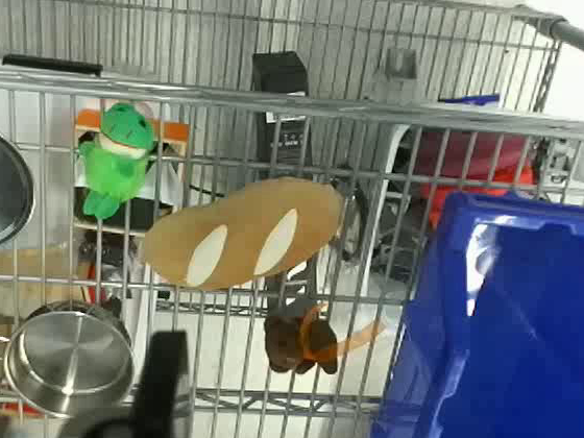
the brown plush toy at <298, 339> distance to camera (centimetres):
62.7
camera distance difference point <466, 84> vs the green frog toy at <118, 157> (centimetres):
66.4
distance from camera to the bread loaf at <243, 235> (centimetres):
49.4
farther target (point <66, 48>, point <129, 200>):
point <66, 48>
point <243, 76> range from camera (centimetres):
115.9
